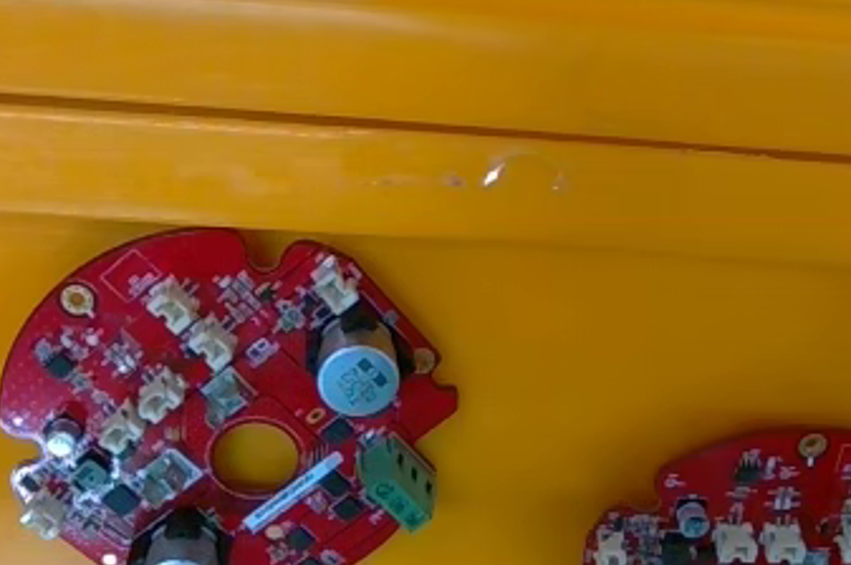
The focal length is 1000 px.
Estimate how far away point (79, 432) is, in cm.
20.4
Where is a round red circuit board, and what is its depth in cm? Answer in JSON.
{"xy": [142, 326], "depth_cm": 19.7}
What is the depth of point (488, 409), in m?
0.221
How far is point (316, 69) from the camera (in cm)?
13.2
